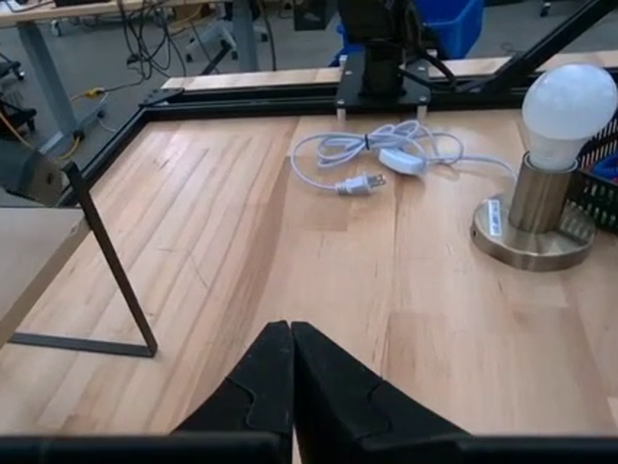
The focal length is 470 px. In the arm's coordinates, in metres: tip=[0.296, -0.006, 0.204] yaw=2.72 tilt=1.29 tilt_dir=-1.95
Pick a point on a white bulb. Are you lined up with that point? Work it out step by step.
White bulb: at (572, 98)
Where the gripper would land if lowered vertically: below the image
Offset right in the image ≈ 0.215 m
Offset up in the image ≈ 0.263 m
Image right, in the arm's axes = (cos(yaw), sin(yaw)) = (cos(2.72), sin(2.72)) = (-0.912, 0.409)
Image up, in the arm's axes = (-sin(yaw), cos(yaw)) = (-0.409, -0.912)
Move = offset right × image right + offset up × image up = 0.215 × (-0.912, 0.409) + 0.263 × (-0.409, -0.912) = (-0.304, -0.152) m
New position = tip + move = (0.296, -0.006) + (-0.304, -0.152) = (-0.008, -0.158) m
Length of the move = √((-0.304)² + (-0.152)²) = 0.340 m
Lined up (within 0.02 m)? 0.340 ≥ 0.02, so no
